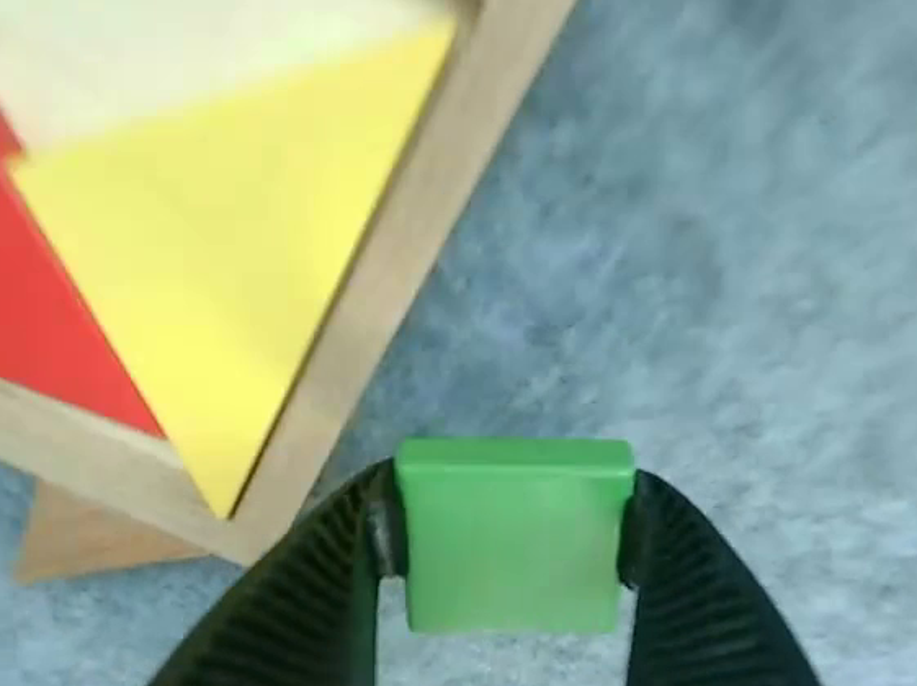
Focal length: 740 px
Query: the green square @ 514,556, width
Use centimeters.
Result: 3.4 cm
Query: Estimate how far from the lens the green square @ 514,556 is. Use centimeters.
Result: 11.9 cm
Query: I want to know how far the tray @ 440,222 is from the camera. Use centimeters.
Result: 10.9 cm
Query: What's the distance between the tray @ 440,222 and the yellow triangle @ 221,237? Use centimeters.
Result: 3.3 cm
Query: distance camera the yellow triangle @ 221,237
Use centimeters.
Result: 11.2 cm
